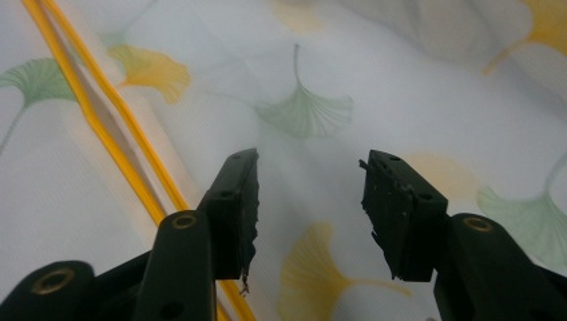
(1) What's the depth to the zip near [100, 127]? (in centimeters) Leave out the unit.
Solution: 15.1
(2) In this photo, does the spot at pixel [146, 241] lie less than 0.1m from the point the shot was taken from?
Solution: no
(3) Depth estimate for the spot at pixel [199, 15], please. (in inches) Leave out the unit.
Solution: 7.2
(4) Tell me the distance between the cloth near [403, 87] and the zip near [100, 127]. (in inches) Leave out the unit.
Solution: 6.8
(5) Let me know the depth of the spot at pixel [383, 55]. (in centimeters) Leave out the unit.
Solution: 18.2
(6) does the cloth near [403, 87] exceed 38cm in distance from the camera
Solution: no
